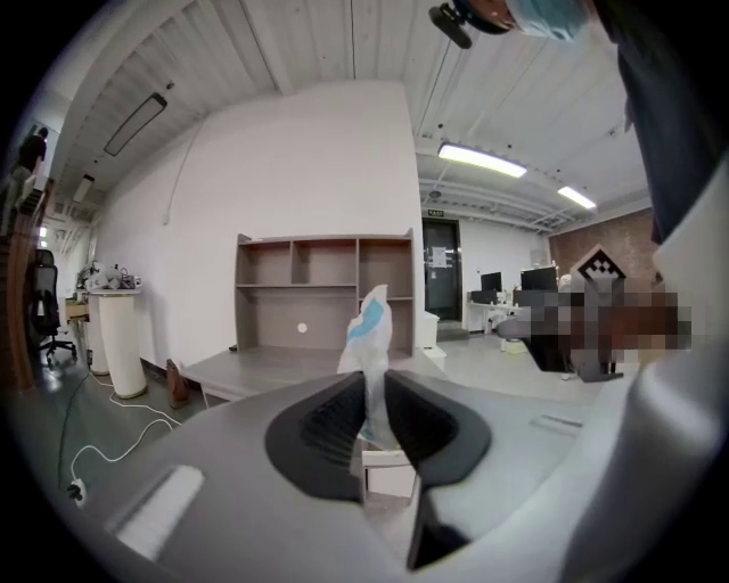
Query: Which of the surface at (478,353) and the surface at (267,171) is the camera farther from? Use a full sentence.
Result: Measured from the camera, the farther of the surface at (478,353) and the surface at (267,171) is the surface at (478,353).
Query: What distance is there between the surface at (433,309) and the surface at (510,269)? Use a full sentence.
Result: As the crow flies, the surface at (433,309) to the surface at (510,269) is 221 cm.
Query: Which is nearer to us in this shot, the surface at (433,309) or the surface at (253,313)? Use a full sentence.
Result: In the comparison between the surface at (433,309) and the surface at (253,313), the closer to the camera is the surface at (253,313).
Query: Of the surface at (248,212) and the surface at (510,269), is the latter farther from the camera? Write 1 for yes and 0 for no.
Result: 1
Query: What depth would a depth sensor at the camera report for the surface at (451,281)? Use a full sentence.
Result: The estimated depth of the surface at (451,281) from the camera is 357 cm.
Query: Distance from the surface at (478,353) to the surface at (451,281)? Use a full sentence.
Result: From the surface at (451,281) to the surface at (478,353) it is 169 cm.
